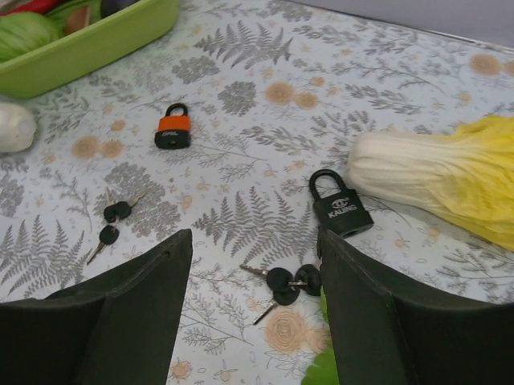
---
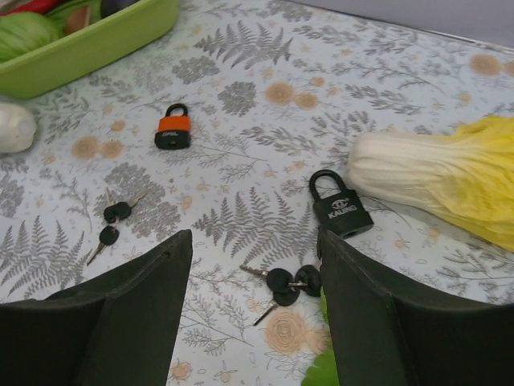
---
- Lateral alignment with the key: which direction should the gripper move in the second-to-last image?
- Left.
